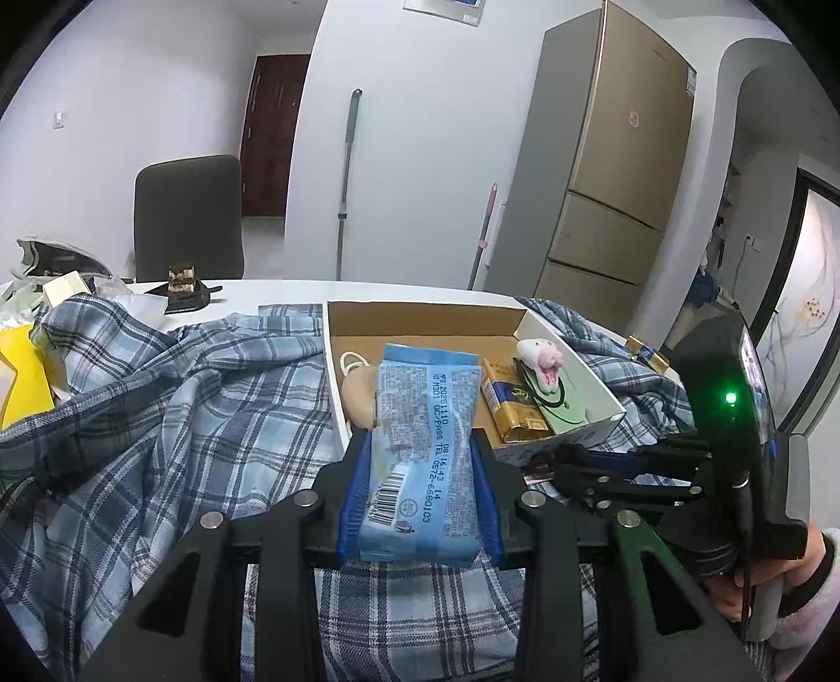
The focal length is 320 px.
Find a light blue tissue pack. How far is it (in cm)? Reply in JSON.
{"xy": [421, 496], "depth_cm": 9.4}
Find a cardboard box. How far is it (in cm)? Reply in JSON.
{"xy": [488, 332], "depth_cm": 37.9}
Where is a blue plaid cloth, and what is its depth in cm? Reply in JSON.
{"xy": [188, 422], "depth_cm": 16.5}
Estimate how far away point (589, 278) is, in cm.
104.0
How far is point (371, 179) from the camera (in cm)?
119.0
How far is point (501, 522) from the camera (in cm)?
7.1
